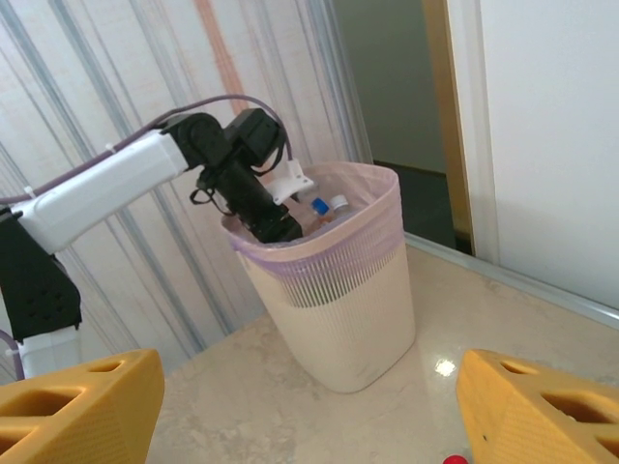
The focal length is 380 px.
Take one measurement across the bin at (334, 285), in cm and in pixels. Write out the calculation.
Actual size ≈ 23.1 cm
Opposite edges: (270, 313), (403, 241)
Apparent size = sqrt((403 - 270)^2 + (313 - 241)^2) = 151 px
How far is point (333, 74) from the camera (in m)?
0.853
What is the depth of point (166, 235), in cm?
77.9
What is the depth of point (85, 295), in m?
0.729
